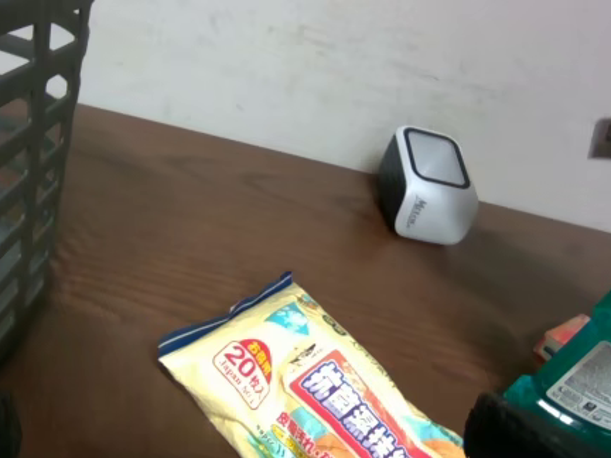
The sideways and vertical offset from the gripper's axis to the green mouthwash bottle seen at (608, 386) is 0.22 m to the right and 0.12 m down.
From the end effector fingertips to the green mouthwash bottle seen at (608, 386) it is 0.29 m.
